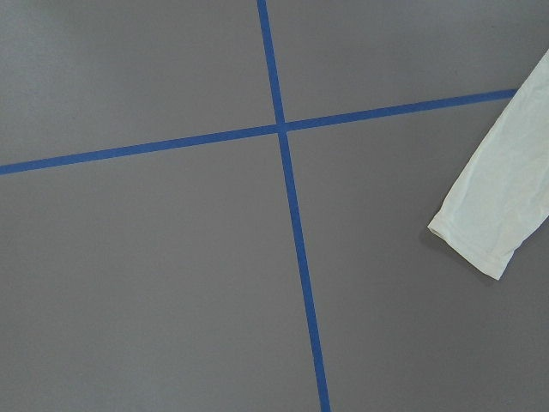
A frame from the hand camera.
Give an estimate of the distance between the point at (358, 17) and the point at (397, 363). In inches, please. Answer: Approximately 15.2 inches.
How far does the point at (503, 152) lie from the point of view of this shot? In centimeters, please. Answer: 44.2 centimeters, roughly.
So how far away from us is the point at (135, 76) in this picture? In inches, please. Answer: It's roughly 17.7 inches from the lens.
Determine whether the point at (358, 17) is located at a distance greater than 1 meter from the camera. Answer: no
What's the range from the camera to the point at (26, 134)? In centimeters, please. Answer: Depth: 44.3 centimeters.
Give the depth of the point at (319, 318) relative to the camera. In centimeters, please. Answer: I'd estimate 43.0 centimeters.
